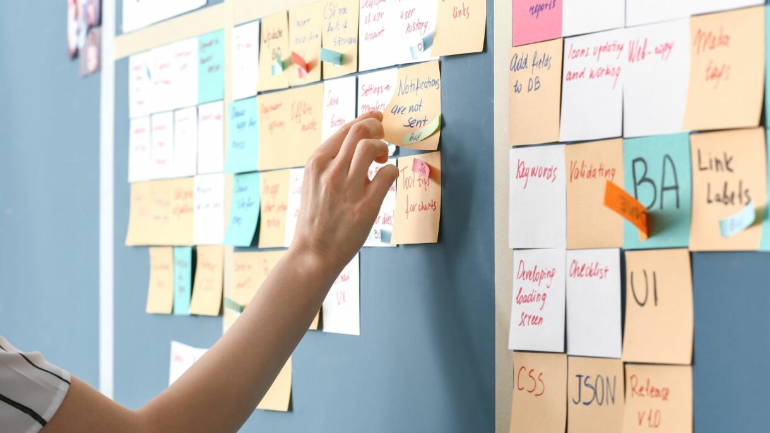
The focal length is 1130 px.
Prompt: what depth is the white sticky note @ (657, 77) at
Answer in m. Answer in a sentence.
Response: The white sticky note @ (657, 77) sits 0.747 metres from the camera.

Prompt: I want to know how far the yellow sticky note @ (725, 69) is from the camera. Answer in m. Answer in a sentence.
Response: Along the camera's viewing axis, the yellow sticky note @ (725, 69) is 0.719 metres out.

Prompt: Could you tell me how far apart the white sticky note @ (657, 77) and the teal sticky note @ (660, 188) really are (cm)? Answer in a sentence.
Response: The real-world distance between the white sticky note @ (657, 77) and the teal sticky note @ (660, 188) is approximately 7.3 centimetres.

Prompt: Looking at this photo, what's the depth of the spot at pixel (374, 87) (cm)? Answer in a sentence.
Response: From where the picture was taken, the spot at pixel (374, 87) is about 90.3 centimetres away.

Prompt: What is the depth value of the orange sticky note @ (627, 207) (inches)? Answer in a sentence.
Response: The depth of the orange sticky note @ (627, 207) is 29.3 inches.

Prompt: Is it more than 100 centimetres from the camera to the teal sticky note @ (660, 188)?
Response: No

